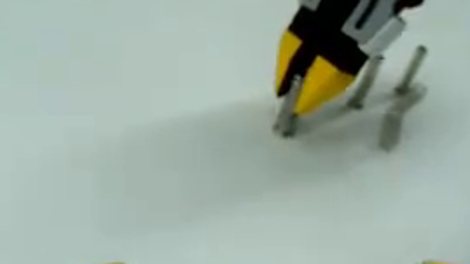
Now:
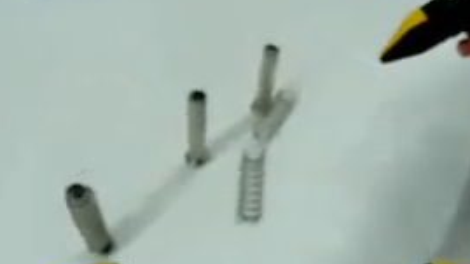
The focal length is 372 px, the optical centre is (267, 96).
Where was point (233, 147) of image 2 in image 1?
[379, 106]
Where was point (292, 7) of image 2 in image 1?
[426, 39]
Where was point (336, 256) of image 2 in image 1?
[436, 189]
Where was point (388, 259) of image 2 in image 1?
[469, 205]
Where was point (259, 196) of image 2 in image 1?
[393, 137]
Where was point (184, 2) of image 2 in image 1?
hidden
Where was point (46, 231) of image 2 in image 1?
[239, 111]
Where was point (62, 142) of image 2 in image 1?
[257, 65]
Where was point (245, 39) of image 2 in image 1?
[392, 48]
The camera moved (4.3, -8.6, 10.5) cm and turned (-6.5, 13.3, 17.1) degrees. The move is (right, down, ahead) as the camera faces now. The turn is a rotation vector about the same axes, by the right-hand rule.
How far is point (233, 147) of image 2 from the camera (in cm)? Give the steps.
In image 1: (379, 106)
Lens distortion: small
Without the rotation = (379, 106) rotated by (6.5, -13.3, -17.1) degrees = (283, 45)
Parallax in y = 45 - 147 = -102 px
Pixels from centre = 45 - 96 = -51 px
Depth = (focal length × move down - pixels from centre × move ahead) / parallax = (372 × (-8.6) - (-51) × 10.5) / (-102) = (-3199.2 - (-535.5)) / (-102) = -2663.7 / (-102) = 26.1 cm
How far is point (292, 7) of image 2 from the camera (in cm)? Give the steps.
In image 1: (426, 39)
Lens distortion: too large to triangulate
Estimated depth ≈ 42.6 cm
